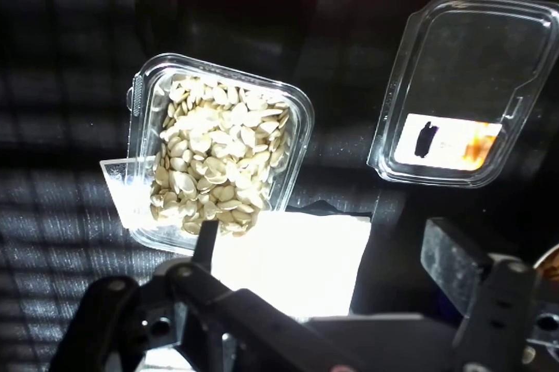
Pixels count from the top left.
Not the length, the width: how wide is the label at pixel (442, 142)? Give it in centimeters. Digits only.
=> 5.3
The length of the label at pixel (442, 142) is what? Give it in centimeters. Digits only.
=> 9.2
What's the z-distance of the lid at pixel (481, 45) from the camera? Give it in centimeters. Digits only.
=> 33.1
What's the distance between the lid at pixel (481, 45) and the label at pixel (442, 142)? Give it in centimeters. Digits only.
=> 9.3
